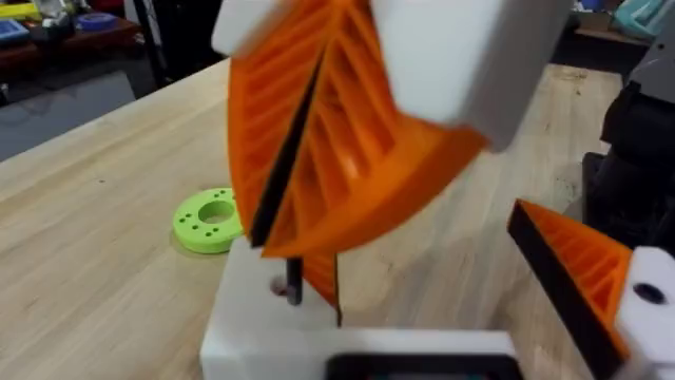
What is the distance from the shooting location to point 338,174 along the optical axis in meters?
0.107

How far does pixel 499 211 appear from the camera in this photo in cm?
45.0

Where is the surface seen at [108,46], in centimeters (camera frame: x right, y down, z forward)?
(-83.5, -54.1, 141.5)

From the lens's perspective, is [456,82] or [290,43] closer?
[456,82]

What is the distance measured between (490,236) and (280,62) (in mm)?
358

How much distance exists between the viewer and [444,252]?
397mm

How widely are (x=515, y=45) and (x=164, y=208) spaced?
1.434 feet

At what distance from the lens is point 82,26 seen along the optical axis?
1375 mm

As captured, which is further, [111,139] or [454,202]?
[111,139]

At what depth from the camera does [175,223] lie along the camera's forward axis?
1.304ft

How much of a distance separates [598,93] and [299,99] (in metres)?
0.803

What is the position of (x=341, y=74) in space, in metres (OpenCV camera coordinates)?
(0.002, -0.033, 0.107)

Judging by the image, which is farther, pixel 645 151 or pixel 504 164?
pixel 504 164

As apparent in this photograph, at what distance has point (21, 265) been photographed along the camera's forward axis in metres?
0.378

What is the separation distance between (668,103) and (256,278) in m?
0.390

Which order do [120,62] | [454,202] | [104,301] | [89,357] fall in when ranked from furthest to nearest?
1. [120,62]
2. [454,202]
3. [104,301]
4. [89,357]

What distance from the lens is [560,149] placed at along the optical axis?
0.562 m

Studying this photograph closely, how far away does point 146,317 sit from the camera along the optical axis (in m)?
0.333

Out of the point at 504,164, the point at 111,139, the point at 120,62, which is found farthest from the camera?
the point at 120,62

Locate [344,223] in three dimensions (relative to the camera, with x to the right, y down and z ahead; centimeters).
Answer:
(0.3, 0.8, 10.1)

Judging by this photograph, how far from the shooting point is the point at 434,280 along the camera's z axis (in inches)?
14.50

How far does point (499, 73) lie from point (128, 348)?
1.114ft

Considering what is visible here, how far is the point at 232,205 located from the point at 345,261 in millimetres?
140
